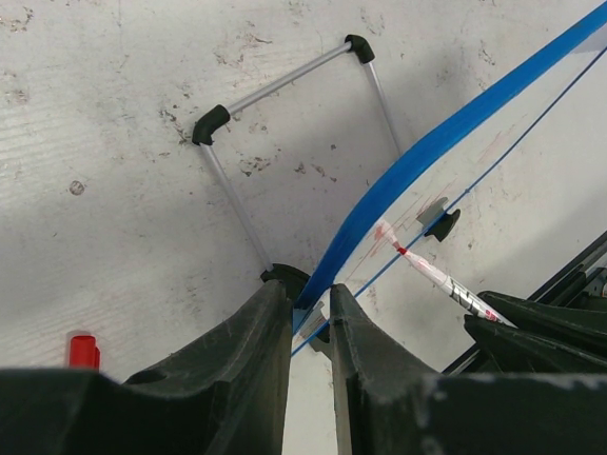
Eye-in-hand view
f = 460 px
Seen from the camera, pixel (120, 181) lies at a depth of 9.4 inches.
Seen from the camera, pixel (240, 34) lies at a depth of 10.9 inches.
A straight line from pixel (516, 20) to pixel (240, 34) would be 13.2 inches long.
